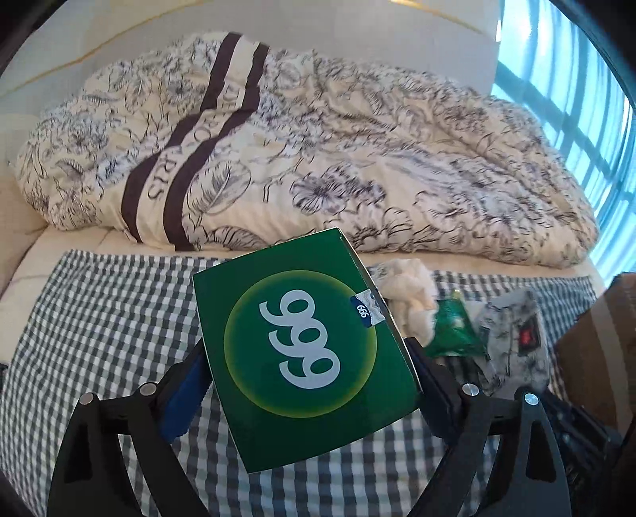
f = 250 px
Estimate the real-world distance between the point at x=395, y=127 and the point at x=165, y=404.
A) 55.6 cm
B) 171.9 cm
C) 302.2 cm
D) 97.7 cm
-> A) 55.6 cm
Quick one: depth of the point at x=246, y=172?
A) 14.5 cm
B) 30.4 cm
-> B) 30.4 cm
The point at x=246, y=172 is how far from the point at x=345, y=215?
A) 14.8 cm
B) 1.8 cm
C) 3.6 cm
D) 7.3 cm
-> A) 14.8 cm
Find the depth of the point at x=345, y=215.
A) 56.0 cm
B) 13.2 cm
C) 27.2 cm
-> C) 27.2 cm
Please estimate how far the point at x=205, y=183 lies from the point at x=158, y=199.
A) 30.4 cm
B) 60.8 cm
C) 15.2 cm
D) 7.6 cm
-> D) 7.6 cm
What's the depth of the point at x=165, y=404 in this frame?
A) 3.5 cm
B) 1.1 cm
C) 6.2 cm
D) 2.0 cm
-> C) 6.2 cm
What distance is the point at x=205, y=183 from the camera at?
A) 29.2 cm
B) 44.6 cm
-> A) 29.2 cm
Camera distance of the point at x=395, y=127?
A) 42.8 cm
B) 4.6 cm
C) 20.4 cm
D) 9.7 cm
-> A) 42.8 cm
